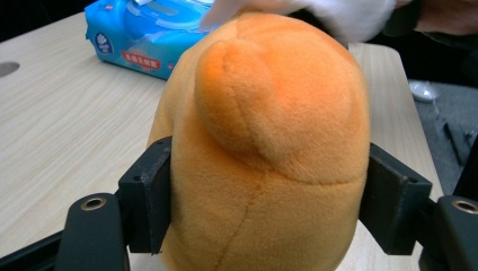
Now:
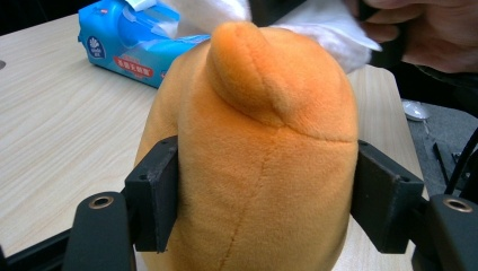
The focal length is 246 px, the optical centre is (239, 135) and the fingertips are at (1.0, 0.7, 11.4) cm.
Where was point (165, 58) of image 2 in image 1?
[172, 48]
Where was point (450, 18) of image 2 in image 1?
out of view
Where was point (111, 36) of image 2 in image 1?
[117, 31]
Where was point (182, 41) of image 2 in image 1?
[186, 31]
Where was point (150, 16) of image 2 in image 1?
[154, 9]
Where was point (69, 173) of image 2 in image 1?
[89, 163]
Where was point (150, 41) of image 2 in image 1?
[156, 33]
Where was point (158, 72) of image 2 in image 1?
[165, 64]
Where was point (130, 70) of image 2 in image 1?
[138, 63]
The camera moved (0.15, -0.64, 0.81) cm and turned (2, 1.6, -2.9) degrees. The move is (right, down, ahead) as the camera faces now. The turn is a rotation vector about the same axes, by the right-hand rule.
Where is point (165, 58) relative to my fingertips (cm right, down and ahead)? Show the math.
In image 1: (172, 48)
Lens distortion: small
Corrected for the turn = (172, 48) rotated by (-2, -1.6, 2.9) degrees = (170, 53)
Shift in x = 170 - 165 = 5 px, too small to triangulate
Estimated depth ≈ 25.2 cm
Right of the camera = (x - centre x) × depth / focal length = (165 - 239) × 25.2 / 246 = -7.6 cm
Down from the camera = (y - centre y) × depth / focal length = (58 - 135) × 25.2 / 246 = -7.9 cm
Offset = (right, down, depth) - fingertips = (-7.6, -7.9, 25.2) - (1.0, 0.7, 11.4) = (-8.6, -8.6, 13.8) cm
If I closed now, would that point be between the fingertips? no
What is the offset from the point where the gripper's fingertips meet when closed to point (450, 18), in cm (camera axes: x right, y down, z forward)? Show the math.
In image 1: out of view, so can't triangulate
Estimated depth ≈ 14.4 cm
Right of the camera ≈ 12.5 cm
Down from the camera ≈ -6.9 cm
Offset = (right, down, depth) - fingertips = (12.5, -6.9, 14.4) - (1.0, 0.7, 11.4) = (11.5, -7.6, 3.0) cm
If I closed now, would that point be between the fingertips? no
